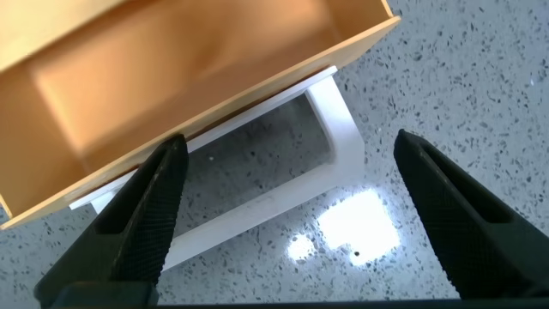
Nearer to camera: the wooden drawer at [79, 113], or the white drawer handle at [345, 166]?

The white drawer handle

